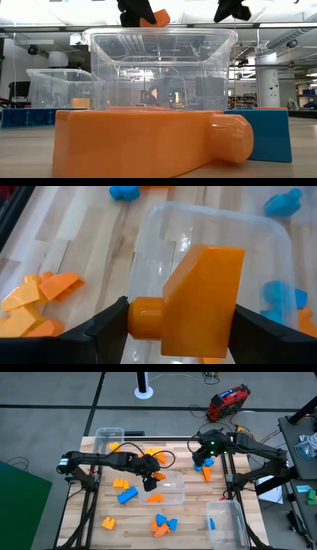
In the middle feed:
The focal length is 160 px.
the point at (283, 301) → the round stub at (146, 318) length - 31.5 cm
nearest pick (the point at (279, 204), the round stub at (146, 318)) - The round stub at (146, 318)
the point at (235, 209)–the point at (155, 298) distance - 39.0 cm
